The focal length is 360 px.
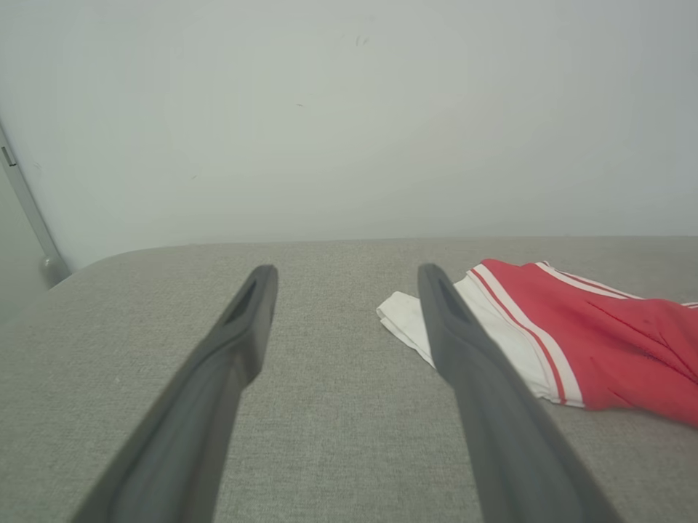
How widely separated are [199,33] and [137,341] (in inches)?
19.31

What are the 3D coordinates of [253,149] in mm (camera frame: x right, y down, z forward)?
(-172, -202, 633)

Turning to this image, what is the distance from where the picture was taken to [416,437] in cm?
22.3

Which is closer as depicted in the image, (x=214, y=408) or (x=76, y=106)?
(x=214, y=408)

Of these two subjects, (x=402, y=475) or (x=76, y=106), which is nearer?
(x=402, y=475)

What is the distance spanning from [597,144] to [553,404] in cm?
55.7

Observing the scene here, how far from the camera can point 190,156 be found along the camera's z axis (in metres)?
0.646

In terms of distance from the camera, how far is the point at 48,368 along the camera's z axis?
11.74 inches

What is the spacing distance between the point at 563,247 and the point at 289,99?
1.560ft

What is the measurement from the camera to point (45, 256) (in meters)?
0.738

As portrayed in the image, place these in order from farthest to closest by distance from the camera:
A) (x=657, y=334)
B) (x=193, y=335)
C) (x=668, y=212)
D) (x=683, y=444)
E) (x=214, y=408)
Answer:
1. (x=668, y=212)
2. (x=193, y=335)
3. (x=657, y=334)
4. (x=683, y=444)
5. (x=214, y=408)

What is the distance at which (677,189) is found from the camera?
0.627 meters

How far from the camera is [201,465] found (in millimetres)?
61

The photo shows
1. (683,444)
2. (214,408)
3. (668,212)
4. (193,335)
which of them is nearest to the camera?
(214,408)

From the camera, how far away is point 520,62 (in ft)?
1.775

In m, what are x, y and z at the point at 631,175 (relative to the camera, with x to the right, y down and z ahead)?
(0.518, -0.158, 0.620)

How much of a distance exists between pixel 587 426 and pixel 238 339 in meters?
0.243

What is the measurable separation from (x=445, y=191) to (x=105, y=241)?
0.706m

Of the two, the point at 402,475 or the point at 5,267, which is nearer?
the point at 402,475

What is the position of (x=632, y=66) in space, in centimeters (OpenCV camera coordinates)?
(45.9, -31.7, 53.3)

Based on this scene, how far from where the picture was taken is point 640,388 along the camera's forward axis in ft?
0.720

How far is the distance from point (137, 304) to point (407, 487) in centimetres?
31.6

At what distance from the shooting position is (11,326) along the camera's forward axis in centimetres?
36.9
